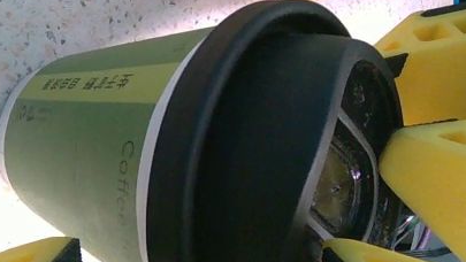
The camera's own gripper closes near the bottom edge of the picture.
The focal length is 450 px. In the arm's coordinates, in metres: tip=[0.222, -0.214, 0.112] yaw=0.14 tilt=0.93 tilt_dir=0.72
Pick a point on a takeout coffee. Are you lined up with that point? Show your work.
Takeout coffee: at (101, 154)
Going straight down, the gripper lands at: (198, 260)
Error right in the picture ≈ -0.006 m
Error up in the picture ≈ 0.021 m
Picture right, in the arm's axes = (cos(yaw), sin(yaw)) = (cos(0.14), sin(0.14)) = (0.990, 0.140)
Picture up, in the arm's axes = (-sin(yaw), cos(yaw)) = (-0.140, 0.990)
Move = error right · picture right + error up · picture up = -0.006 · (0.990, 0.140) + 0.021 · (-0.140, 0.990) = (-0.009, 0.020) m
Goal = tip + move = (0.222, -0.214) + (-0.009, 0.020) = (0.213, -0.194) m
Distance to move = √((-0.009)² + 0.020²) = 0.022 m
Lined up (within 0.02 m)? 0.022 ≥ 0.02, so no
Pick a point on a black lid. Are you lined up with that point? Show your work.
Black lid: at (261, 189)
Going straight down, the gripper lands at: (198, 260)
Error right in the picture ≈ 0.000 m
Error up in the picture ≈ 0.018 m
Picture right, in the arm's axes = (cos(yaw), sin(yaw)) = (cos(0.14), sin(0.14)) = (0.990, 0.140)
Picture up, in the arm's axes = (-sin(yaw), cos(yaw)) = (-0.140, 0.990)
Move = error right · picture right + error up · picture up = 0.000 · (0.990, 0.140) + 0.018 · (-0.140, 0.990) = (-0.003, 0.018) m
Goal = tip + move = (0.222, -0.214) + (-0.003, 0.018) = (0.219, -0.196) m
Distance to move = √((-0.003)² + 0.018²) = 0.018 m
Lined up (within 0.02 m)? 0.018 < 0.02, so yes
